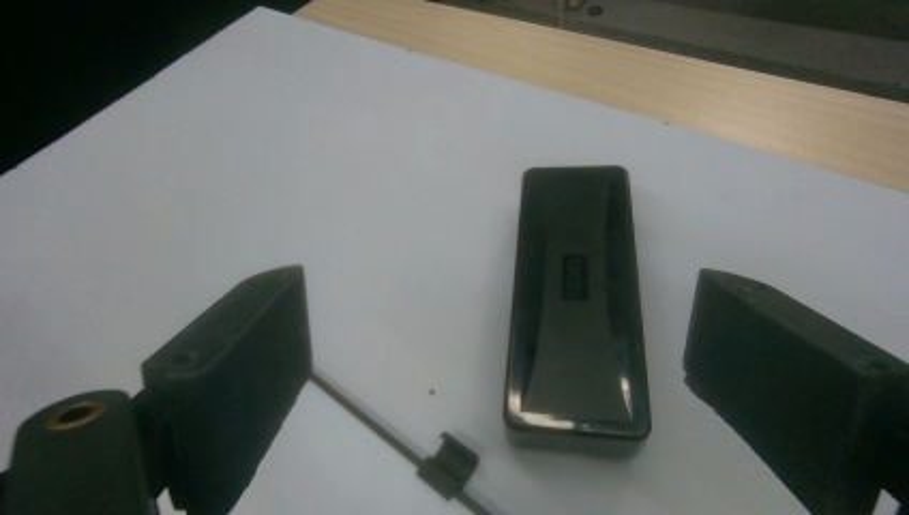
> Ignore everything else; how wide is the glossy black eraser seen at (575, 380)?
Roughly 48 mm.
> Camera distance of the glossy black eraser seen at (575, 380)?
Roughly 168 mm.
